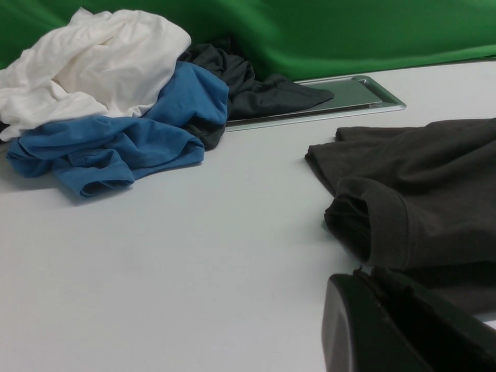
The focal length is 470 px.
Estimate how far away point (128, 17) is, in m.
0.543
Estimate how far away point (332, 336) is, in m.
0.110
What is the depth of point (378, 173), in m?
0.386
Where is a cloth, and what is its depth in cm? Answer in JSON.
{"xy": [101, 151], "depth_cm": 45.9}
